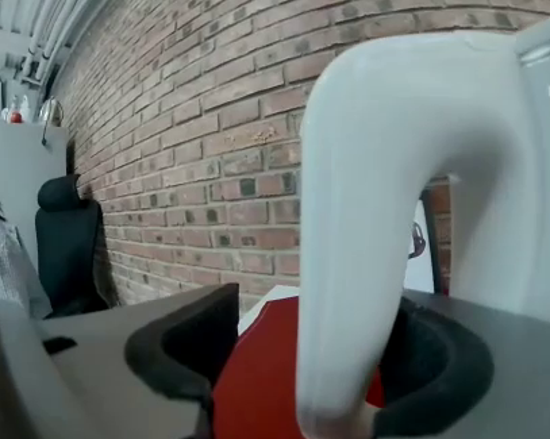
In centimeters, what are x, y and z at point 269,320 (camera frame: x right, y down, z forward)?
(-1.1, 16.7, 32.7)

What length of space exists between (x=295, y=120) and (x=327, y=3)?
0.29 metres

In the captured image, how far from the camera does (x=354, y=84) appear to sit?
42 millimetres

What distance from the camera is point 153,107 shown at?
0.57m

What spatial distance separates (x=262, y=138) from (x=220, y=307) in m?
0.40

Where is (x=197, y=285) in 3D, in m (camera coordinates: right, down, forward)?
(-0.232, 0.202, 0.603)

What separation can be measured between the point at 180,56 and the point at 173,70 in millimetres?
51

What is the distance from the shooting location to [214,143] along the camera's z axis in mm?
481

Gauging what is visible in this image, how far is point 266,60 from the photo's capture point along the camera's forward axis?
37.7 centimetres

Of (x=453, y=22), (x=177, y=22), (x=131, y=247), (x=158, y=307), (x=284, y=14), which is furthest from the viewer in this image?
(x=131, y=247)

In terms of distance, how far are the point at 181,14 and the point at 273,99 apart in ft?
1.79

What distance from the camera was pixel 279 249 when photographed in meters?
0.45

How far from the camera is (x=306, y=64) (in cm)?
34.4

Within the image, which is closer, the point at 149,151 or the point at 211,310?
the point at 211,310

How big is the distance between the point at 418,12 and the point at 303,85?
0.961 feet

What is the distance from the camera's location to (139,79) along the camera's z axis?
59.4cm

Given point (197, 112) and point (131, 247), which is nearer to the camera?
point (197, 112)

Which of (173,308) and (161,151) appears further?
(161,151)

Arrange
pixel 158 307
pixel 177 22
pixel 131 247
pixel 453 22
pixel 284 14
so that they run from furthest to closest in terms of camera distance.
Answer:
pixel 131 247 > pixel 177 22 > pixel 284 14 > pixel 453 22 > pixel 158 307

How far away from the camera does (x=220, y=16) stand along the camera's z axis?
1.329 ft

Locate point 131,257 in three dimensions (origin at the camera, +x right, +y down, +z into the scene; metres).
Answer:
(-0.593, 0.170, 0.776)

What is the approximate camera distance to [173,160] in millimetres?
558

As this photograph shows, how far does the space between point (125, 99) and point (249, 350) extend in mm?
953
